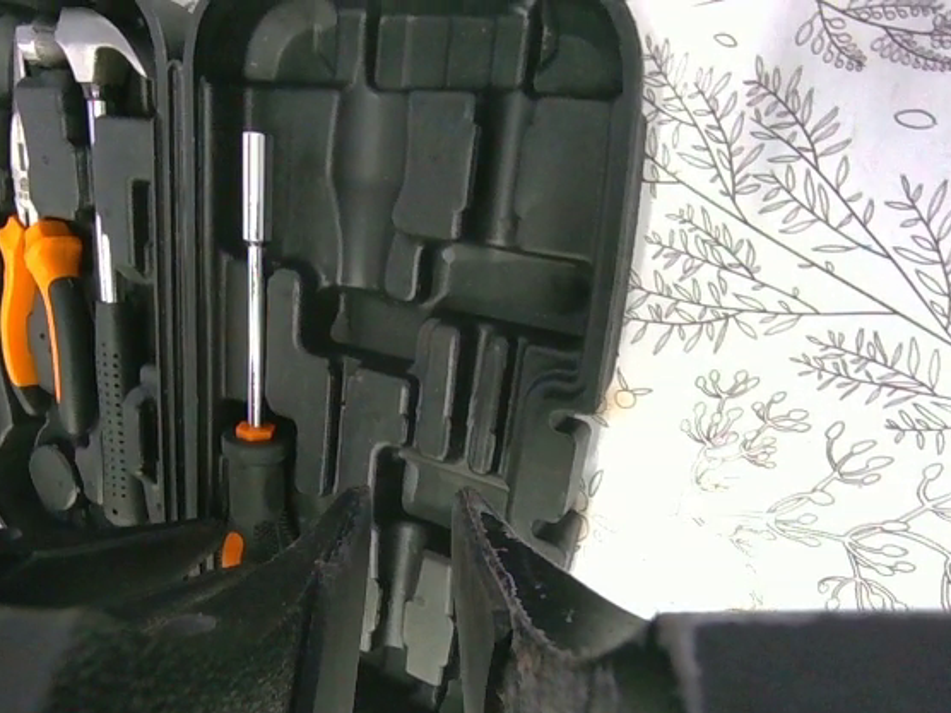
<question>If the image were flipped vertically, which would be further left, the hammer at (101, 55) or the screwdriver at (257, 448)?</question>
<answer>The hammer.</answer>
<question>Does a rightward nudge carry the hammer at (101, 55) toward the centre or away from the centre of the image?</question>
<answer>Toward the centre.</answer>
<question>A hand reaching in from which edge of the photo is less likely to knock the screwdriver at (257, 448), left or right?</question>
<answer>Right.</answer>
